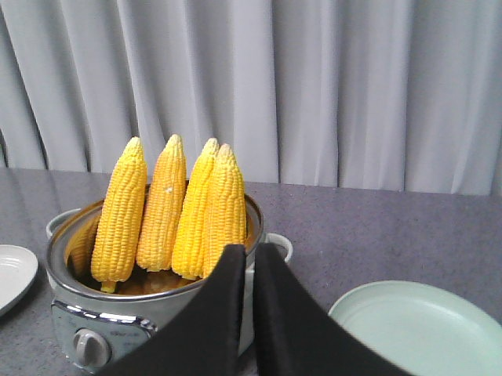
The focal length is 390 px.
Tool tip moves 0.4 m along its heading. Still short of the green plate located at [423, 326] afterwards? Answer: No
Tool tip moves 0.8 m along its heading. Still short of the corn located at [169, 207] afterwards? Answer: No
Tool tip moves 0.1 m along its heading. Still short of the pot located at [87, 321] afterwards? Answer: Yes
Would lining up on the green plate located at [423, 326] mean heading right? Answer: Yes
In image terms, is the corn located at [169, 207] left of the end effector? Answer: Yes
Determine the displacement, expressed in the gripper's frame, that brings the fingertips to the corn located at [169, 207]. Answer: 0.098 m to the left / 0.143 m down / 0.342 m forward
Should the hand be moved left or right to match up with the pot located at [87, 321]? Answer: left
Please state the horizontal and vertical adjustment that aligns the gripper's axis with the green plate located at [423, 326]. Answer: 0.203 m to the right / 0.255 m down
